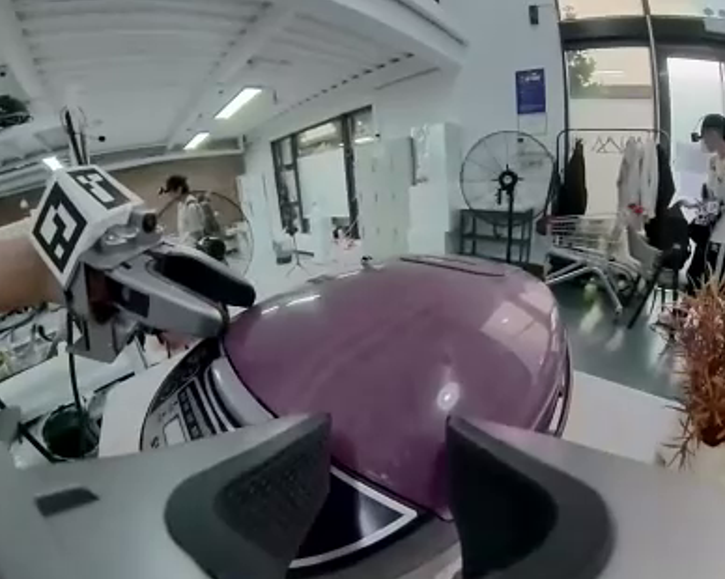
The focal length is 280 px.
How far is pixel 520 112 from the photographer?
231.0cm

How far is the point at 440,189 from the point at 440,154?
0.402 metres

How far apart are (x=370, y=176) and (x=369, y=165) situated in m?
0.147

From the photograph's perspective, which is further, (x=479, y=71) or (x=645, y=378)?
(x=479, y=71)

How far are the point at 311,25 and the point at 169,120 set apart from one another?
329.6 centimetres

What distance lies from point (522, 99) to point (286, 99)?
3.649m

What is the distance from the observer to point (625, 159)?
1749mm

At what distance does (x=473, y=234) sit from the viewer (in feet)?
10.047

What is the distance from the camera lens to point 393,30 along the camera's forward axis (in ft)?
6.021

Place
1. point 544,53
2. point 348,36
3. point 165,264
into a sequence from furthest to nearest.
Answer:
point 348,36 > point 544,53 > point 165,264

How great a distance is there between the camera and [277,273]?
488.0cm

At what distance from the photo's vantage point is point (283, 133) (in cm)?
500.9

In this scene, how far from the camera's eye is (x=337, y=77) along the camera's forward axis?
345.6 cm

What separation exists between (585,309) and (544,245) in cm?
90.7

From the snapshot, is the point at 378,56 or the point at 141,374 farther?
the point at 378,56

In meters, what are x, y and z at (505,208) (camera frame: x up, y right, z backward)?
(0.870, 1.512, -2.710)

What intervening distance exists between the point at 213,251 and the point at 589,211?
341.7cm

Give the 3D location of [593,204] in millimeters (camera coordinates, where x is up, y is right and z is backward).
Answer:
(854, 2298, -2232)

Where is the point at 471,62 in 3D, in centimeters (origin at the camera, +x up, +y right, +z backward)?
(250.6, 115.0, -244.6)

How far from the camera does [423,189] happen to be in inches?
116.79

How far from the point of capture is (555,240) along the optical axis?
7.790 ft

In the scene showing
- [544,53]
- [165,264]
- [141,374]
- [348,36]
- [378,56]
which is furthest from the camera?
[378,56]

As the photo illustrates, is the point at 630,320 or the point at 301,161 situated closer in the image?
the point at 630,320
